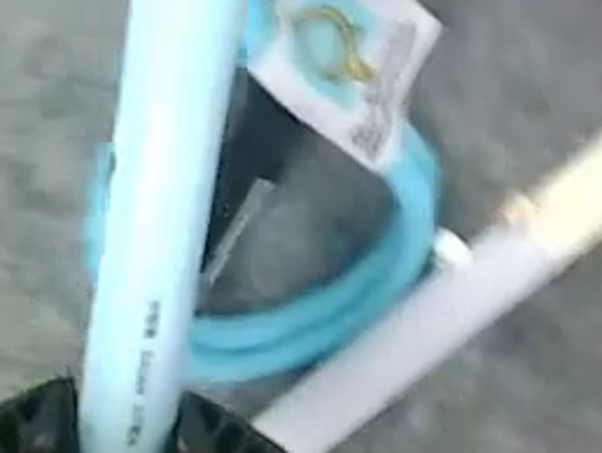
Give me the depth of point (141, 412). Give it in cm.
12.5
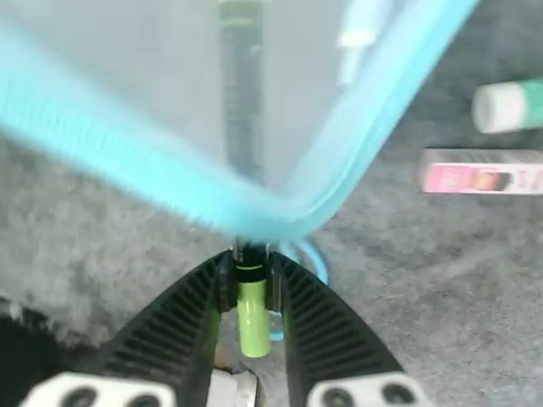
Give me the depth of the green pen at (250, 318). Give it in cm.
13.4
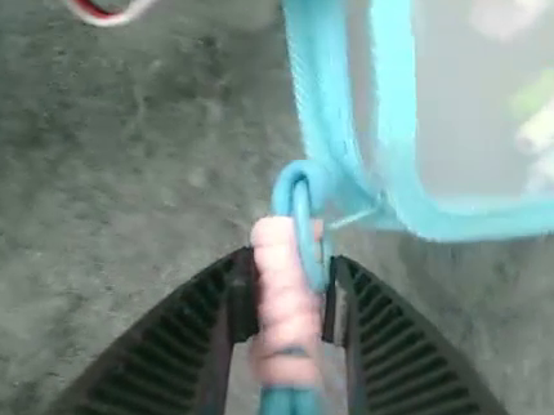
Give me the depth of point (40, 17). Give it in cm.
23.3
